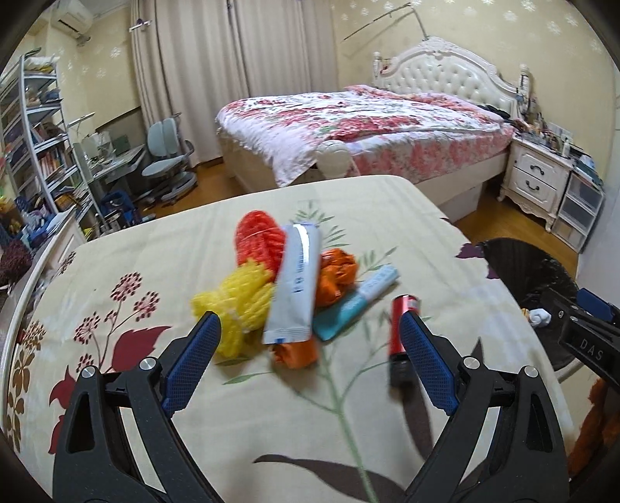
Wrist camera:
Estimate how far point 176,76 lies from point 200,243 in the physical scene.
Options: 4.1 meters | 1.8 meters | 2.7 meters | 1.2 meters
2.7 meters
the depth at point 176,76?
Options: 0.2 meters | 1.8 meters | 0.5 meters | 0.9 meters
1.8 meters
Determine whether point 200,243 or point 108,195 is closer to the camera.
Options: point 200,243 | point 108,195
point 200,243
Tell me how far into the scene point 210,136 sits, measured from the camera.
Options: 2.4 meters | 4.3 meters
2.4 meters
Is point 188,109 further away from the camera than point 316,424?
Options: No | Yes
Yes
